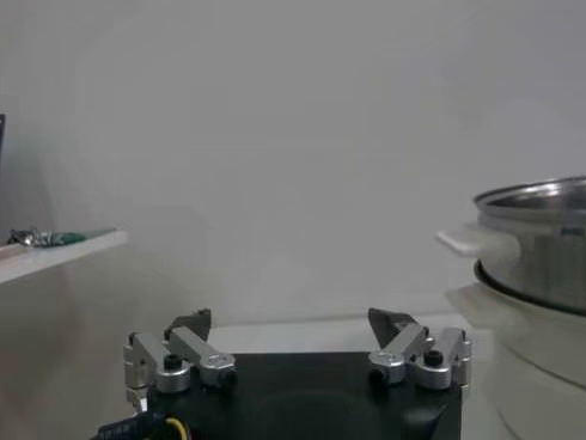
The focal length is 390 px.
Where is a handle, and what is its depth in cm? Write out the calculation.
Location: (475, 242)
Edge pixels: (440, 241), (518, 241)
Size in pixels = 518 − 440 = 78 px
Physical size ≈ 6.3 cm
Depth = focal length × physical size / size in pixels = 390 × 6.3 / 78 = 31.5 cm
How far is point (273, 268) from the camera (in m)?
0.736
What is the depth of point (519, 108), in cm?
60.5
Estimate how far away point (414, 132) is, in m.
0.647
